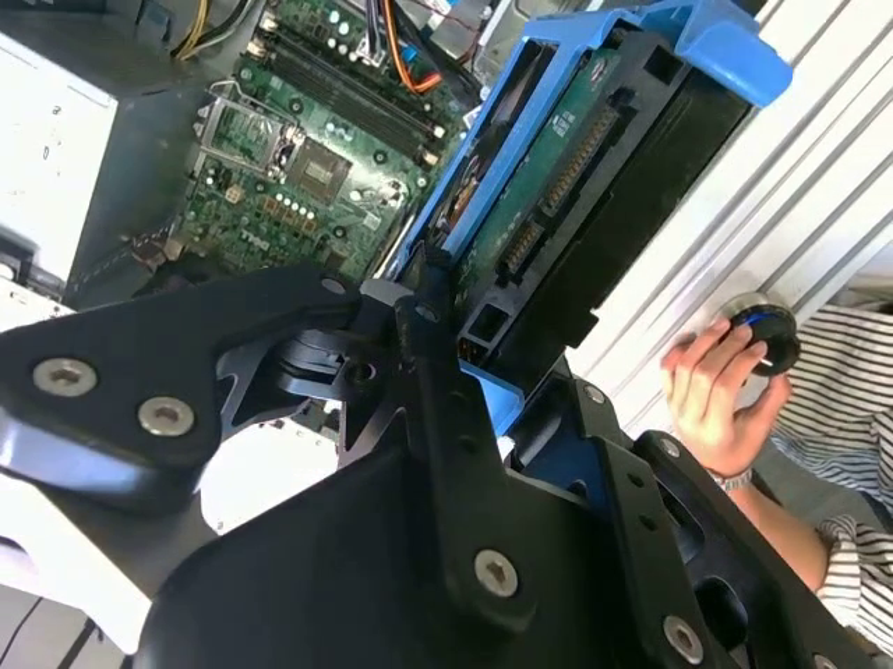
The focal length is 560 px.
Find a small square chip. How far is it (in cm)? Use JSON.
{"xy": [321, 170], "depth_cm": 45.8}
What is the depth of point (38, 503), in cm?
6.3
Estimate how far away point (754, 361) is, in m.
0.47
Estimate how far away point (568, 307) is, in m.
0.12
